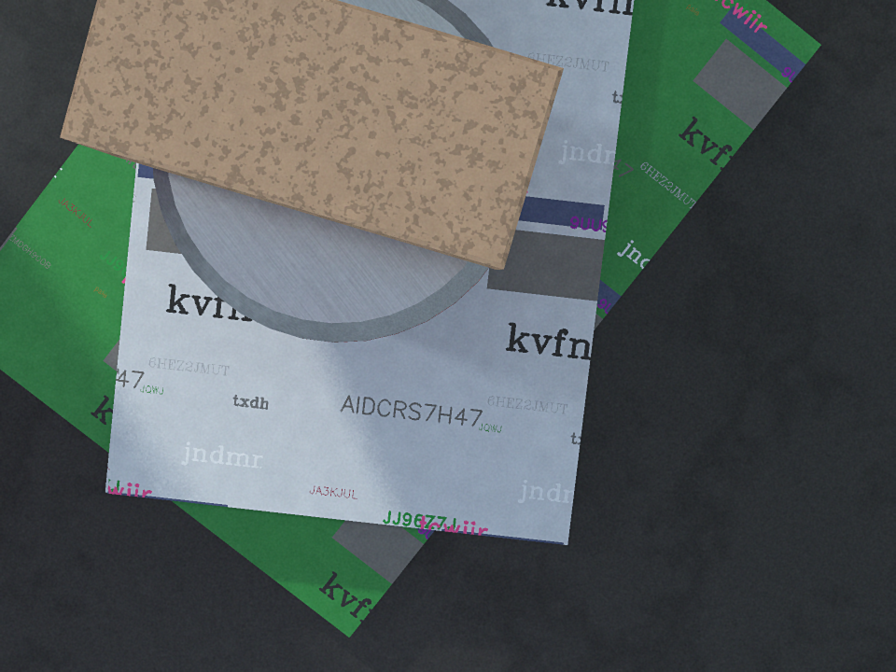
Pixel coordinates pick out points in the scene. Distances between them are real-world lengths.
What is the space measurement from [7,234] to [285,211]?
0.172 m

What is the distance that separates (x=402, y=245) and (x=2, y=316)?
180 mm

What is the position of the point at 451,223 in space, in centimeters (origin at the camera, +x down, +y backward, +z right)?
(-1.9, -17.6, 0.1)

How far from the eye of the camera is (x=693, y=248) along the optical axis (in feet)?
1.118

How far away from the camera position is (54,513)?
34.6 cm

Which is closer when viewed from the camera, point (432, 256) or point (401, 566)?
point (432, 256)

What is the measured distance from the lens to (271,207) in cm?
20.7

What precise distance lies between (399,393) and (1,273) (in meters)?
0.130

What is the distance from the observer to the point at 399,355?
0.319 m

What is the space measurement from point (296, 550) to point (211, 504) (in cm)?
3.2

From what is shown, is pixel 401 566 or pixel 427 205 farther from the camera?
pixel 401 566

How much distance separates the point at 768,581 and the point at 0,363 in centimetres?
25.4

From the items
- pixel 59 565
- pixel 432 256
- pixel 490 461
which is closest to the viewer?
pixel 432 256

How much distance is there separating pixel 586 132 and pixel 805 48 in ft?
0.245

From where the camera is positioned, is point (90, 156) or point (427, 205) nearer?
point (427, 205)

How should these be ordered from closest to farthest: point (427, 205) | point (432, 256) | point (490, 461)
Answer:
point (427, 205)
point (432, 256)
point (490, 461)

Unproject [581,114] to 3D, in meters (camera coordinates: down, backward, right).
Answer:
(-0.065, -0.315, 0.039)

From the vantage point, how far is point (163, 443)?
32.1 centimetres

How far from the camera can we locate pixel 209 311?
1.046ft

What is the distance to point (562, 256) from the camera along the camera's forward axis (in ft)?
1.042

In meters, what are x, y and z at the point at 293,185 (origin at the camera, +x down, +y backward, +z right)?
(-0.025, -0.176, -0.025)

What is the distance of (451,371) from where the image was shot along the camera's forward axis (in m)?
0.320

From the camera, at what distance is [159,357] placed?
0.320 m
